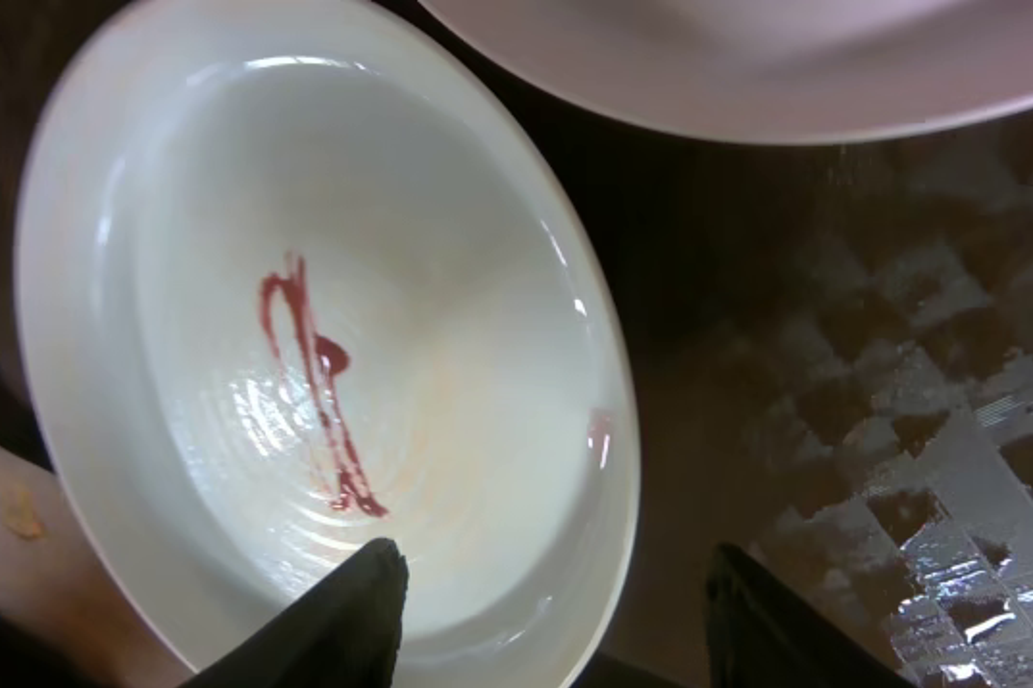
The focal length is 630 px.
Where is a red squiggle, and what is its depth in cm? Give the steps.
Location: (327, 362)
Opposite edges: (280, 276), (373, 516)
Size in the image = sqrt((373 - 280)**2 + (516 - 276)**2) = 257 px
Actual size ~ 6.7 cm
Depth = focal length * actual size / size in the image = 630 * 6.7 / 257 = 16.4 cm
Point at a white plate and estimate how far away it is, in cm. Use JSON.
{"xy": [272, 137], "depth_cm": 14.7}
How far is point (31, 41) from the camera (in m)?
0.189
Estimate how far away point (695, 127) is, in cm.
9.7
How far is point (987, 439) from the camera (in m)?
0.112
